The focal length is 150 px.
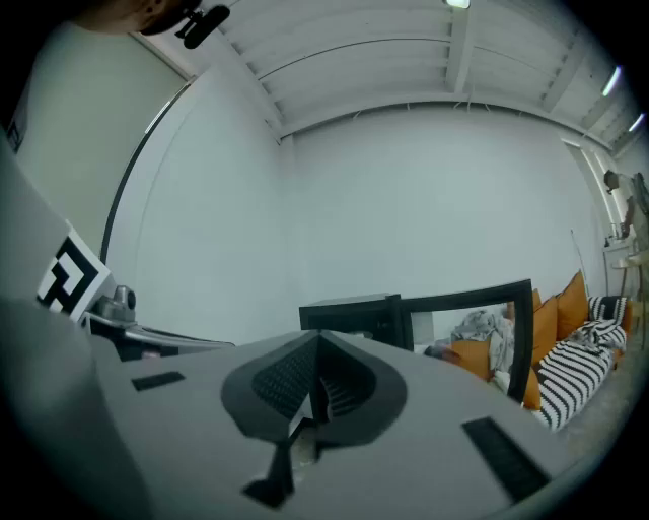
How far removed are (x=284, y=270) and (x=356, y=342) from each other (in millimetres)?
1117

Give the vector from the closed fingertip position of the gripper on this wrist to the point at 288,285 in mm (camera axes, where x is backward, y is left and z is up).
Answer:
(-1032, 265, -162)

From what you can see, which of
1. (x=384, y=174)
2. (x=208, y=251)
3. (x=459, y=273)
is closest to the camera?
(x=208, y=251)

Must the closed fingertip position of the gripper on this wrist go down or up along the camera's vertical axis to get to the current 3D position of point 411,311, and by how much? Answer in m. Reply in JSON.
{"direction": "down", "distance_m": 0.107}

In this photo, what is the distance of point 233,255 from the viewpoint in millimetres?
756

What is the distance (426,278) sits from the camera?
871mm

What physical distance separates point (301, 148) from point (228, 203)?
3.400 ft

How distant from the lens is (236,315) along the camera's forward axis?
0.69 metres

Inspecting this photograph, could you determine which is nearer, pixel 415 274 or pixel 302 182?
pixel 415 274

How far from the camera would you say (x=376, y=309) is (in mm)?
496

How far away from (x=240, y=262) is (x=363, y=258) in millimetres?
762

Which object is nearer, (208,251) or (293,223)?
(208,251)

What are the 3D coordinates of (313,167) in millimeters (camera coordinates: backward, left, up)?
(-1268, 94, 818)

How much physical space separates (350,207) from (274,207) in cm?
60.7

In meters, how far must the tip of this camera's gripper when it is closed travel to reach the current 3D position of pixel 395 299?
0.42

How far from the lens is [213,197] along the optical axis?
2.211 ft

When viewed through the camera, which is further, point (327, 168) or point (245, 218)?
point (327, 168)

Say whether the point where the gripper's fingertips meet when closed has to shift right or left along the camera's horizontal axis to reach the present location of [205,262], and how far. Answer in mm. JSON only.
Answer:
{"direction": "left", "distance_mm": 534}

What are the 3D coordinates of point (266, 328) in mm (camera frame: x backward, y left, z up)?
(-856, 355, -433)

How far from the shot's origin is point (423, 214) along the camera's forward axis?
93.1cm

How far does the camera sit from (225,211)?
74.4 cm

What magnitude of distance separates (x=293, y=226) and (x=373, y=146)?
98.7cm

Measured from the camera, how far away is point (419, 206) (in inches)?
37.26

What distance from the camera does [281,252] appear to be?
1164mm

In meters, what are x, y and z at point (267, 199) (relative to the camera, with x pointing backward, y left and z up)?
(-1.113, 0.445, 0.453)

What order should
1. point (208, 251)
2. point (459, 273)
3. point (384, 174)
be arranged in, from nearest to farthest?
point (208, 251), point (459, 273), point (384, 174)

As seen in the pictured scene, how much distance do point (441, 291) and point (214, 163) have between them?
1.58m
